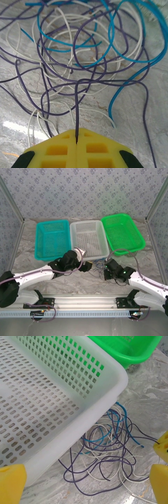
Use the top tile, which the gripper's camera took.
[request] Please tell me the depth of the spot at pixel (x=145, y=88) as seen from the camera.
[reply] Approximately 14.6 centimetres
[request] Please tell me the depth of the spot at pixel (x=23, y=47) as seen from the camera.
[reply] Approximately 16.0 centimetres
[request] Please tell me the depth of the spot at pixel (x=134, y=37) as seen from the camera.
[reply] Approximately 14.9 centimetres
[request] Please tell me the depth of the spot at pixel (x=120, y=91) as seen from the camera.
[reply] Approximately 14.7 centimetres
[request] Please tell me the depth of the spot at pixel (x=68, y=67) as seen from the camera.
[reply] Approximately 14.8 centimetres
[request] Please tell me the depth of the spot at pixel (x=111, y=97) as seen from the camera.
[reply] Approximately 14.8 centimetres
